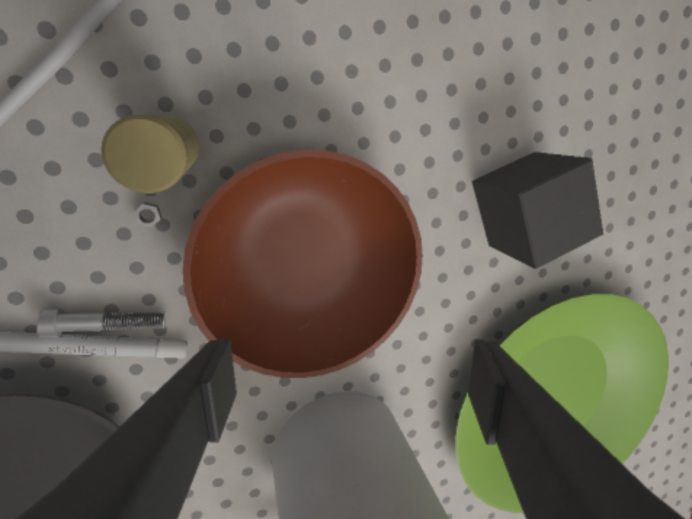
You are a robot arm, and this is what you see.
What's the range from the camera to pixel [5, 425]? 7.7 inches
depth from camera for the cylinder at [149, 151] 4.9 inches
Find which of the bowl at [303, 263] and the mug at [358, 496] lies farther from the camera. the bowl
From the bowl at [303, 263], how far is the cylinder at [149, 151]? 3.9 inches
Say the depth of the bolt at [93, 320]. 7.3 inches
